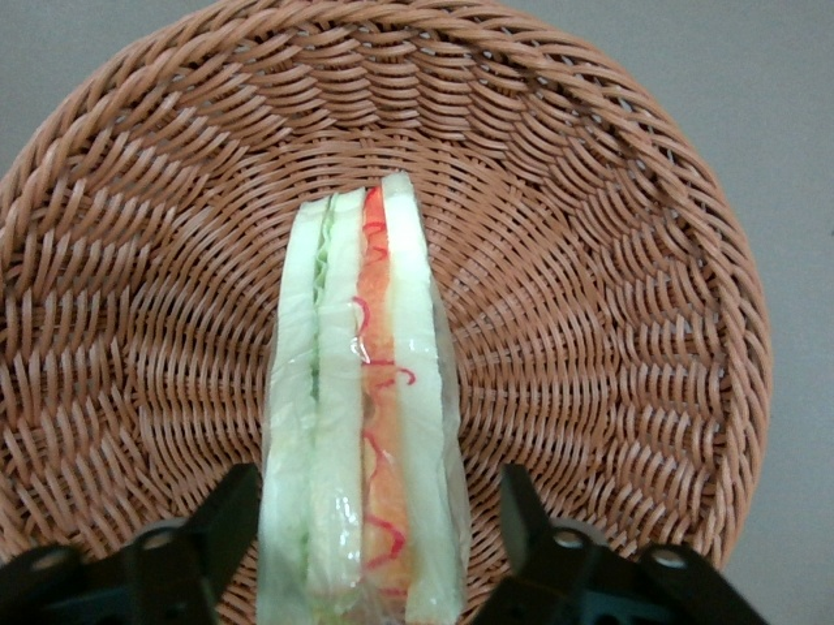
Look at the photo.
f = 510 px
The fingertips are 0.075 metres off the table.
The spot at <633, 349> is 0.023 metres above the table.
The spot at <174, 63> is 0.056 metres above the table.
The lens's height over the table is 0.231 metres.
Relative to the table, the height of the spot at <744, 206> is 0.000 metres.
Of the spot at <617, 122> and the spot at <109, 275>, the spot at <617, 122> is higher.
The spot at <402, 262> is 0.070 metres above the table.
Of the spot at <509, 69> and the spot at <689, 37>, the spot at <689, 37> is lower.
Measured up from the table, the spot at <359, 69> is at 0.038 metres.
